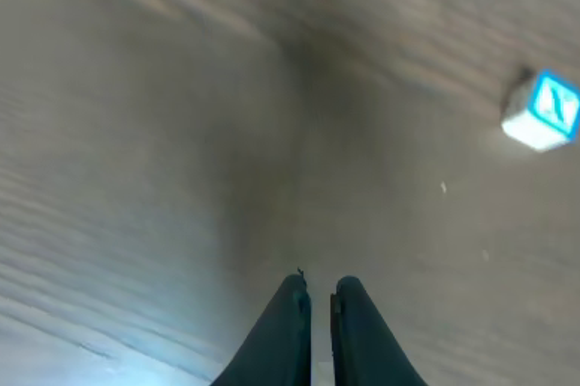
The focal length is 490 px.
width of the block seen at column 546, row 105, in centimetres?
4.3 cm
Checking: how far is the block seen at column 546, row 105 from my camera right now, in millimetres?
276 mm
